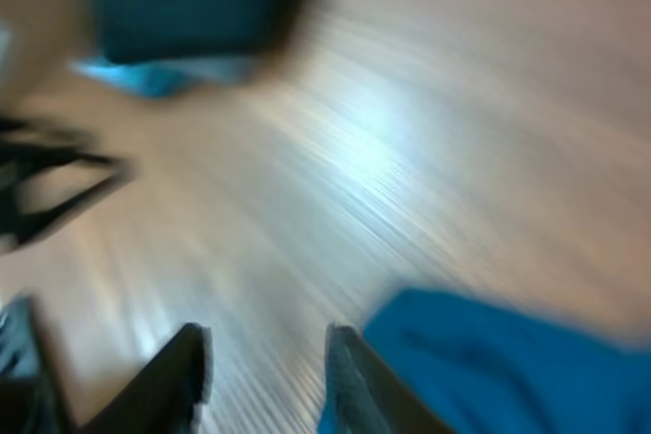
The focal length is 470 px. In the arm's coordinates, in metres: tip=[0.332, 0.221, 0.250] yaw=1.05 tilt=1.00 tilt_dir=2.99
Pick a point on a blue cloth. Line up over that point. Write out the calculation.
Blue cloth: at (509, 374)
Where the gripper would land: (465, 394)
Offset right in the image ≈ 0.028 m
Offset up in the image ≈ 0.011 m
Image right, in the arm's axes = (cos(yaw), sin(yaw)) = (cos(1.05), sin(1.05)) = (0.498, 0.867)
Image up, in the arm's axes = (-sin(yaw), cos(yaw)) = (-0.867, 0.498)
Move = offset right × image right + offset up × image up = 0.028 × (0.498, 0.867) + 0.011 × (-0.867, 0.498) = (0.004, 0.030) m
Goal = tip + move = (0.332, 0.221) + (0.004, 0.030) = (0.336, 0.251) m
Distance to move = √(0.004² + 0.030²) = 0.030 m
Lined up before the move (within 0.02 m)? 0.030 ≥ 0.02, so no
